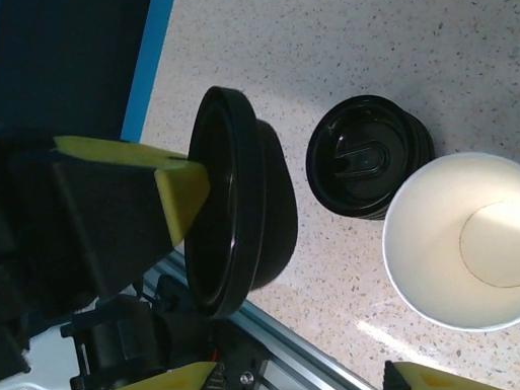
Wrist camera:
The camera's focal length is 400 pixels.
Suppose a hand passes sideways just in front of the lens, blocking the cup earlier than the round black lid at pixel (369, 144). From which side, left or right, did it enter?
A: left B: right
B
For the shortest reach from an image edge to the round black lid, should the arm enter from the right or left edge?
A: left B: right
B
